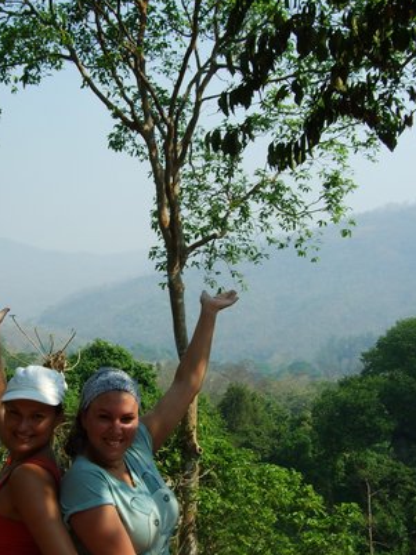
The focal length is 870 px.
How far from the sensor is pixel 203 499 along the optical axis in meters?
13.3

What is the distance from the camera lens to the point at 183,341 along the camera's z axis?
10.3m

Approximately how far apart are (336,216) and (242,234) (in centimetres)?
124

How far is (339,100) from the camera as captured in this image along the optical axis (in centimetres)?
428

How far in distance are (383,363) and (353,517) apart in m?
24.3

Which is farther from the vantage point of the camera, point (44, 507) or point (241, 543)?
point (241, 543)

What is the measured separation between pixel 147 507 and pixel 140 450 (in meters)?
0.24

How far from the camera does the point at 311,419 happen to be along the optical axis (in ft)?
127

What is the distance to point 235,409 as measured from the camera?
38.2m

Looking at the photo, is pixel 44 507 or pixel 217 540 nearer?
pixel 44 507

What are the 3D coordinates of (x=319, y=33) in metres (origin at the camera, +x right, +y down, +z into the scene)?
(0.51, -1.12, 4.05)

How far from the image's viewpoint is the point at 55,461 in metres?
2.37

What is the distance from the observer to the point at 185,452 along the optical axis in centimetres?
1058

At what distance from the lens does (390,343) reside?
134 ft

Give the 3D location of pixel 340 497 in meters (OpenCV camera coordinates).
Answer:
(4.99, 8.31, 33.12)

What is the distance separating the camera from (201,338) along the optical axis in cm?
289

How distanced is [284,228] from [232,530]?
550 cm

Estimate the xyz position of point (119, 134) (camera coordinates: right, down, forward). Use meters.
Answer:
(-1.17, -1.89, 11.50)

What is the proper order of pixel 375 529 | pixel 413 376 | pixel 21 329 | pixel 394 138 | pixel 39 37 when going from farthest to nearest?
pixel 413 376
pixel 375 529
pixel 39 37
pixel 21 329
pixel 394 138

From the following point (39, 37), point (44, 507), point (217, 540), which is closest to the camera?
point (44, 507)

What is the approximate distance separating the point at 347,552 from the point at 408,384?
21.2 meters

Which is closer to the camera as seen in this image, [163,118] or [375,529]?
[163,118]

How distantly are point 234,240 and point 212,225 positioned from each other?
1.21 feet
